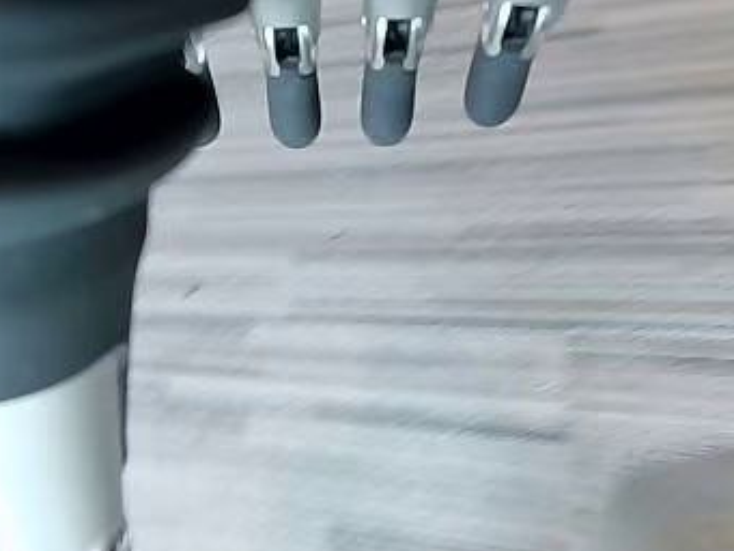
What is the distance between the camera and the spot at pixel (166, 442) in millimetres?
roughly 704mm
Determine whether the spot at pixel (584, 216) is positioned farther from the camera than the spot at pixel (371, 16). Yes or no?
yes
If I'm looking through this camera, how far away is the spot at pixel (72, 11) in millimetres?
roughly 43mm
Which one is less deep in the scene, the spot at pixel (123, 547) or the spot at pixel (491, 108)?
the spot at pixel (123, 547)
